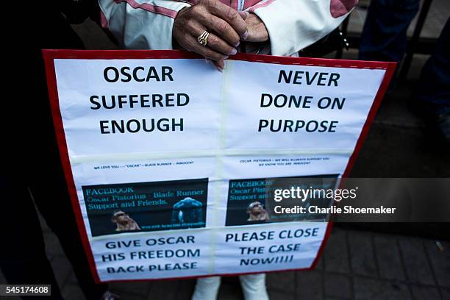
The protest sign located at (203,156): how wide (millimeters)? Return JSON.

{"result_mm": 602}

Please determine how far apart the protest sign located at (203,156) and the printed photograph on sign located at (145,206) are. Give it in millimeters. Return JSON.

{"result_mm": 175}

how far away is the printed photograph on sign located at (145,206) from the camera in this shot
Give it in millimeters. Return JSON.

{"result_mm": 1143}

